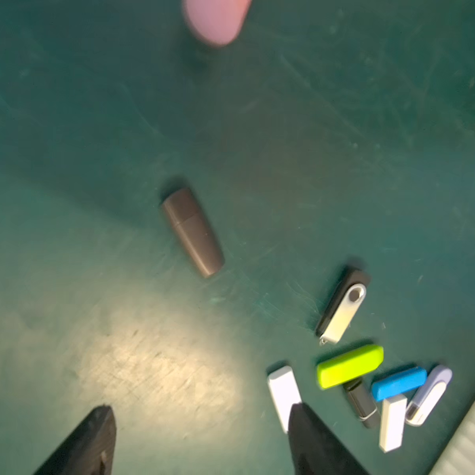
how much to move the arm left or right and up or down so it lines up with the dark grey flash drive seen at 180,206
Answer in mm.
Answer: Translate 14mm to the left and 38mm up.
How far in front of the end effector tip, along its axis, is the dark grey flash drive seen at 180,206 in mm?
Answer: About 84mm, forward only.
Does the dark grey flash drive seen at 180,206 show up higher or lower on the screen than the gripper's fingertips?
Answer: The dark grey flash drive seen at 180,206 is higher in the image.
